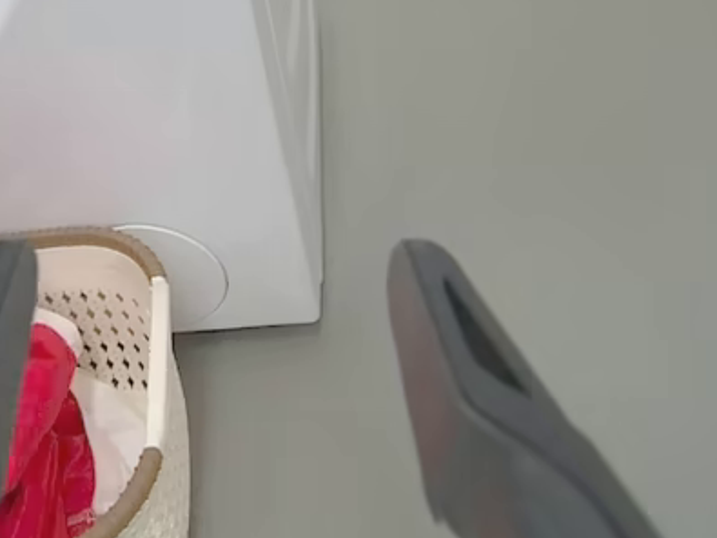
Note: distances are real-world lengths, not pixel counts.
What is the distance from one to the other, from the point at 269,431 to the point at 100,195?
0.189 metres

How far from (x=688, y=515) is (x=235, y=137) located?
316 mm

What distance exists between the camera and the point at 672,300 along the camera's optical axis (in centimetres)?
63.0

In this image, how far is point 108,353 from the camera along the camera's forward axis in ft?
1.914

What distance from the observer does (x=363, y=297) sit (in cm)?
65.9

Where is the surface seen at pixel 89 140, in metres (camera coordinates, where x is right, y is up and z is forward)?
(-0.153, 0.073, 0.495)

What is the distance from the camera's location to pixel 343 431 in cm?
58.8

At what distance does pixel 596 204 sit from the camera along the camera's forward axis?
697 mm

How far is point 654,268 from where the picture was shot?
651mm

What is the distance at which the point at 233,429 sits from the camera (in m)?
0.597

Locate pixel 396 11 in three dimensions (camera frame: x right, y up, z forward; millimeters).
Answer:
(38, 263, 924)

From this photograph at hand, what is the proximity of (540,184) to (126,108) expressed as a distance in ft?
1.172

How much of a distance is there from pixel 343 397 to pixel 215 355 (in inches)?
3.86

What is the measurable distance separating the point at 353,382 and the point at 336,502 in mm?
87

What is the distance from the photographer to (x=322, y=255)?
690 mm

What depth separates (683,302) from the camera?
62.6 centimetres

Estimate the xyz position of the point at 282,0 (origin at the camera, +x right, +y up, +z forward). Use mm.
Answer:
(-47, 167, 550)
